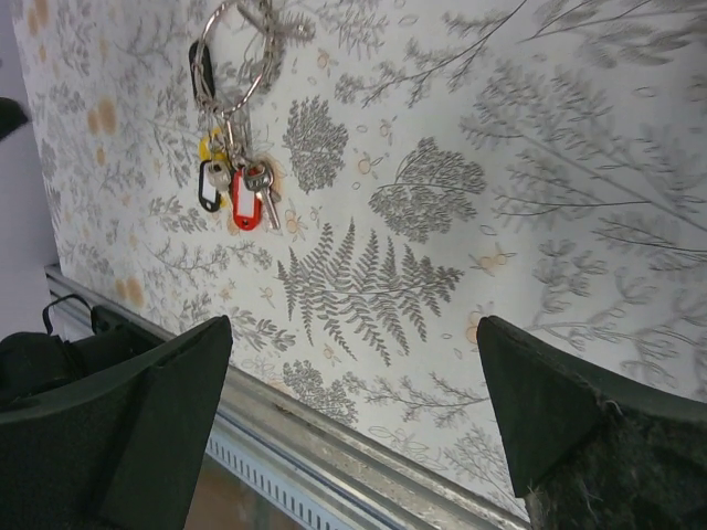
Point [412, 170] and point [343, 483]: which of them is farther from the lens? Point [343, 483]
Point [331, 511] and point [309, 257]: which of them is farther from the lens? Point [331, 511]
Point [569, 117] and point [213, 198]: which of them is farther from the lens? Point [213, 198]
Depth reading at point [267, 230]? 34.1 centimetres
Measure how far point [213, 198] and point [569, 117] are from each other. 27.7 centimetres
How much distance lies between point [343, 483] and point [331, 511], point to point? 3.9 centimetres
